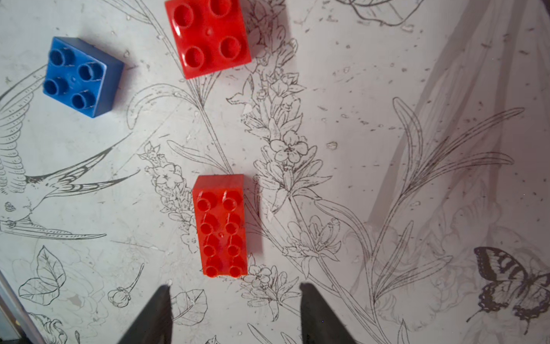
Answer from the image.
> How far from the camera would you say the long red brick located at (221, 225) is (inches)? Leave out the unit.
6.6
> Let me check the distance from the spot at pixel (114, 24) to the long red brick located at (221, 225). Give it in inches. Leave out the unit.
5.1
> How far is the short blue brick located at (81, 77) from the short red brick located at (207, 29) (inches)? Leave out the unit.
3.0
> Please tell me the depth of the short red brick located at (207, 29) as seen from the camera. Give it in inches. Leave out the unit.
4.2
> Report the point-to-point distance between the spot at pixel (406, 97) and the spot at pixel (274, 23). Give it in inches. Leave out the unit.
3.4
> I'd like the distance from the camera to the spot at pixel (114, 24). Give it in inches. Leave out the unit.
5.2
